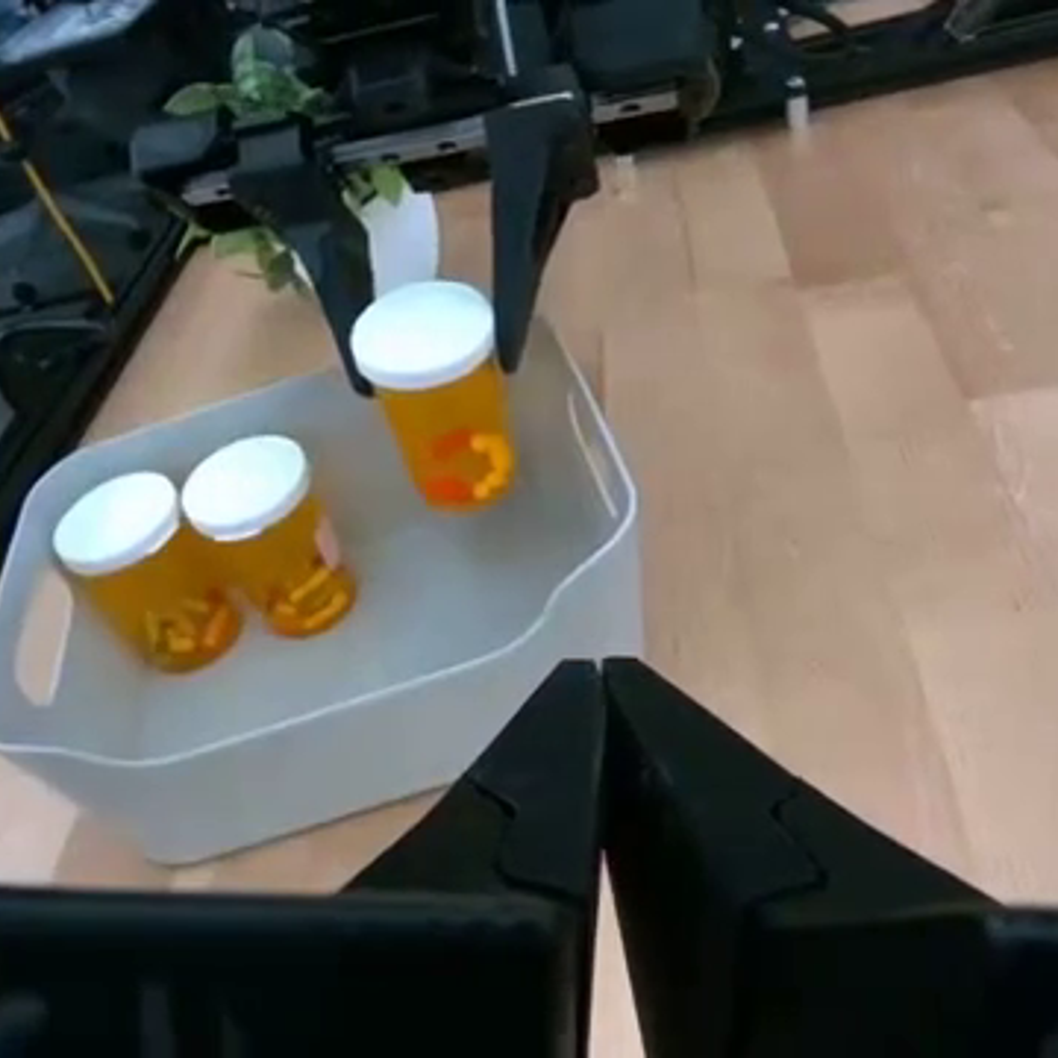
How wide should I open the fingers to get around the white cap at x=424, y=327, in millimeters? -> 46 mm
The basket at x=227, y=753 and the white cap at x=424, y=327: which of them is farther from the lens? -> the white cap
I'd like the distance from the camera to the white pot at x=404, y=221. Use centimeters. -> 49.0 cm
